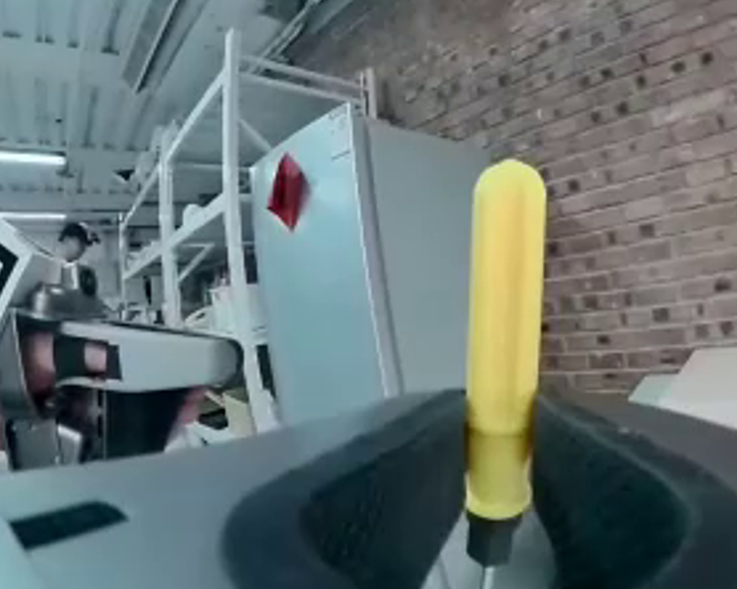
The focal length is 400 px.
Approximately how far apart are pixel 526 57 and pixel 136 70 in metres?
2.549

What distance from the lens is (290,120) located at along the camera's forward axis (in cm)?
167.7

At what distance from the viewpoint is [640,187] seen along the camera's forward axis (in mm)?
893

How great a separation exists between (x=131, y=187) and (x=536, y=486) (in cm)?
408.1

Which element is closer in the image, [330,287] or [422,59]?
[330,287]

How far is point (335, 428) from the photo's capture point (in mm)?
99

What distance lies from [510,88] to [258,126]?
108.4 centimetres

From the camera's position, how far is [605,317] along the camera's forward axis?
1044 millimetres

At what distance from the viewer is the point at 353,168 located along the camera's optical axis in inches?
33.03

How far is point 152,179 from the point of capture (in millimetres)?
2344

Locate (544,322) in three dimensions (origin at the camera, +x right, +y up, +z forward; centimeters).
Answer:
(54.6, -10.6, 120.6)

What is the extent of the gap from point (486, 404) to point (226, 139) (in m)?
1.328

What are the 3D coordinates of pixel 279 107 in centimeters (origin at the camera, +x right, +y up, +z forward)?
(-38.9, 72.9, 155.0)

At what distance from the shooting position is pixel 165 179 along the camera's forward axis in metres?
2.022

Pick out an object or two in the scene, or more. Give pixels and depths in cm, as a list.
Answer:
- screwdriver (505, 322): 10.5 cm

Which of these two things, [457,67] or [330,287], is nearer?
[330,287]

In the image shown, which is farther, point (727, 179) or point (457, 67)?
point (457, 67)

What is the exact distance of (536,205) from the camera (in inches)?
3.85
